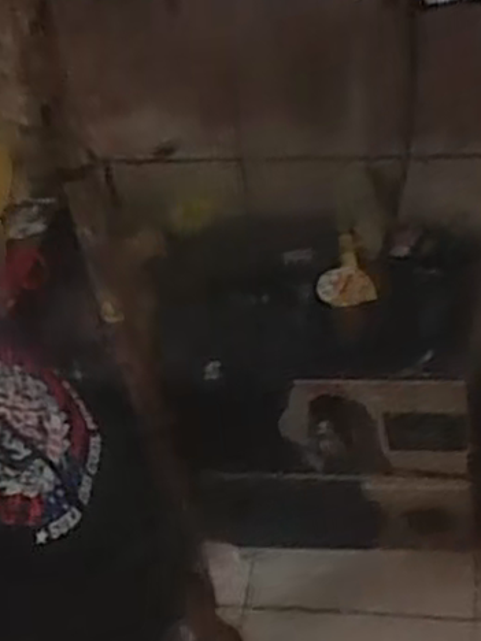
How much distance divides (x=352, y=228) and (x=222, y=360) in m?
0.316

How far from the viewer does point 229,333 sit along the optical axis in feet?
4.631

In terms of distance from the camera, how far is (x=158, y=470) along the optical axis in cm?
150.3

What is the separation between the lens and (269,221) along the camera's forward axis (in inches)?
58.33

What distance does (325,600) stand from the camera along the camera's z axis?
67.21 inches

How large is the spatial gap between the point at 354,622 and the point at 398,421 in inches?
18.30

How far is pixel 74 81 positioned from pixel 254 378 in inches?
19.63

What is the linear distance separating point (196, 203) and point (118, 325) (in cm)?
21.7

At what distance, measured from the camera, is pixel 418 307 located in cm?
150.0

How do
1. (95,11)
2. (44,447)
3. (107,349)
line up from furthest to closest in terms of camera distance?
(107,349) > (95,11) > (44,447)

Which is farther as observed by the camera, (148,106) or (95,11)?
(148,106)

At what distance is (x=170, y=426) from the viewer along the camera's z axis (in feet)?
4.824

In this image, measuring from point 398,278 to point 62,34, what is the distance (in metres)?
0.597

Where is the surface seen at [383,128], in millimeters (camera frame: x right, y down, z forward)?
(206, -274, 1367)

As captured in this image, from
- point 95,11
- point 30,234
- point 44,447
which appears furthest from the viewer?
point 30,234

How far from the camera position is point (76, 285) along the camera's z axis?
1.448 metres

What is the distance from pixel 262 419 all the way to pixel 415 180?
44.6 centimetres

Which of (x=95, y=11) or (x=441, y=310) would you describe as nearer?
(x=95, y=11)

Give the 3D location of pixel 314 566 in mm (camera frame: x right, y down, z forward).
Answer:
(140, 466, 1746)

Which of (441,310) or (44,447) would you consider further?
(441,310)

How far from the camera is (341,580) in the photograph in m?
1.724

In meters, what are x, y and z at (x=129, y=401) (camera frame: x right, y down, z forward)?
(-0.165, 0.124, 1.424)

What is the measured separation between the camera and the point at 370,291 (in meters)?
1.327
